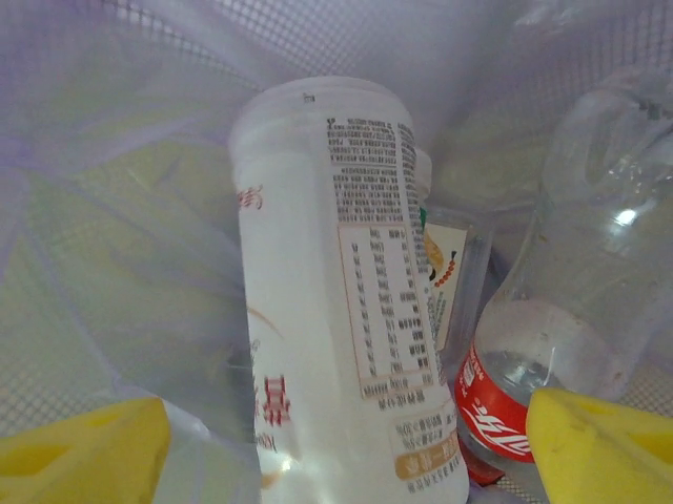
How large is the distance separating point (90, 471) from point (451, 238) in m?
0.203

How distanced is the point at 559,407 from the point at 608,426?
0.010 meters

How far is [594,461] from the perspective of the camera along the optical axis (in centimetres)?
7.0

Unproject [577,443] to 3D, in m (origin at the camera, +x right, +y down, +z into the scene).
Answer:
(0.044, 0.035, 0.074)

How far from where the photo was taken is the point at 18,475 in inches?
2.62

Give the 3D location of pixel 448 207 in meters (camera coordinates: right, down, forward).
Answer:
(0.063, -0.026, 0.238)

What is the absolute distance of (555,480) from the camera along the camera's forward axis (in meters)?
0.082

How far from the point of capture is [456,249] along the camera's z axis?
0.771 feet

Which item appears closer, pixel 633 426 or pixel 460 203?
pixel 633 426

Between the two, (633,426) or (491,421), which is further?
(491,421)

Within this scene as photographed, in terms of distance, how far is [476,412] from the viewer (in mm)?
190

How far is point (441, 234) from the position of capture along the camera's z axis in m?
0.233

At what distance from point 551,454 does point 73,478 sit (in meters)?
0.088

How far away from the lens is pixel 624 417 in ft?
0.242

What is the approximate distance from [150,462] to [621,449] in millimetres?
89

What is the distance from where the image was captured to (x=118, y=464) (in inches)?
2.94
